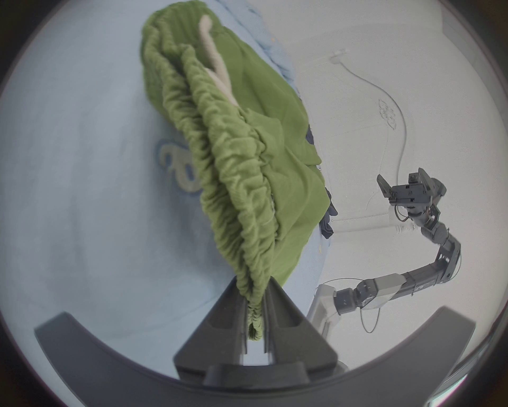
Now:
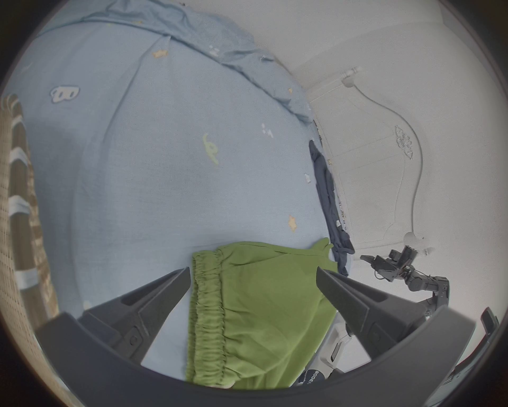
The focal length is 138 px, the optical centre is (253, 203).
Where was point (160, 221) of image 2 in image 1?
out of view
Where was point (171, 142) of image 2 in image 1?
out of view
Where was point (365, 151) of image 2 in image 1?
[347, 119]
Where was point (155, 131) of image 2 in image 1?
out of view
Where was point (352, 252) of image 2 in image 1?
[335, 213]
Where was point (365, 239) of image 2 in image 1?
[346, 209]
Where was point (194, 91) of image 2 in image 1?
out of view
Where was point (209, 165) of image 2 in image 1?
out of view
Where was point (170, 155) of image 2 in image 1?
out of view
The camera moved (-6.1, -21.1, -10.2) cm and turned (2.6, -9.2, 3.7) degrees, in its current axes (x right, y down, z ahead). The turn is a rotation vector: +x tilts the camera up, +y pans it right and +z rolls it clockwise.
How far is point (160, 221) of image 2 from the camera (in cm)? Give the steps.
In image 1: out of view, so can't triangulate
Depth by eye ≈ 12.3 cm
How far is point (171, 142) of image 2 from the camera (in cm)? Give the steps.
In image 1: out of view, so can't triangulate
Depth by eye ≈ 14.8 cm
